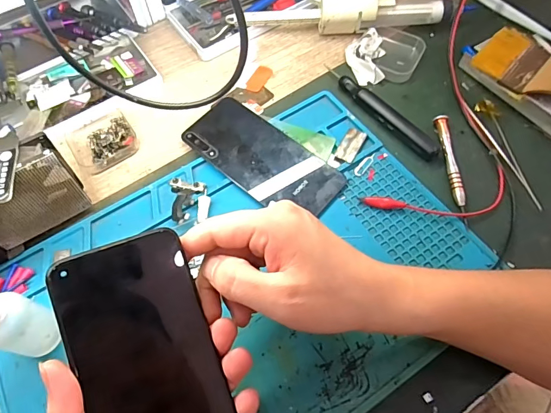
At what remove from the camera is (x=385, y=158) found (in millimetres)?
384

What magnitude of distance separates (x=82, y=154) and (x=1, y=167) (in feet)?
0.399

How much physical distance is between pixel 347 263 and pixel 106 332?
30.1cm

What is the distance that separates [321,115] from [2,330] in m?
0.323

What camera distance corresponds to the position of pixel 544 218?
1.162 ft

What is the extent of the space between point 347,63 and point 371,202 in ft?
0.575

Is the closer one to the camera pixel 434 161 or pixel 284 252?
pixel 284 252

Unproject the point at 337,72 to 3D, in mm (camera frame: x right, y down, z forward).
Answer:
(66, -147, 431)

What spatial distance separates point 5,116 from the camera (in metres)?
0.415

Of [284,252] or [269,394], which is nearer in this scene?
[284,252]

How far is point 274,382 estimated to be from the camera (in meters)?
0.298

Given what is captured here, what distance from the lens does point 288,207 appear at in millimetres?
240

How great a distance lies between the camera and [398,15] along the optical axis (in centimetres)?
43.9

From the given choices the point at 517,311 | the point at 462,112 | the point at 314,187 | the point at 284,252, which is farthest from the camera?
the point at 462,112

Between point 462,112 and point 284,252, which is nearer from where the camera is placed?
point 284,252

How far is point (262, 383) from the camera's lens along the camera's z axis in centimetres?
29.8

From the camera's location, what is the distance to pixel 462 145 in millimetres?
393

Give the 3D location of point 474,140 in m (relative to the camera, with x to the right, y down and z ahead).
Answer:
(0.190, -0.065, 0.395)

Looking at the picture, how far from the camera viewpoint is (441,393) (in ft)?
0.974

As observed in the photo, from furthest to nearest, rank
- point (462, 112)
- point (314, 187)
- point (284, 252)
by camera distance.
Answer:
point (462, 112), point (314, 187), point (284, 252)

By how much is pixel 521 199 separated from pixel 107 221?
366mm

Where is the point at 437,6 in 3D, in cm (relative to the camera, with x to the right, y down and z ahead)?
(17.6, -21.9, 43.4)

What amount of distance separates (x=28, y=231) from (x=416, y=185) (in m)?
0.346
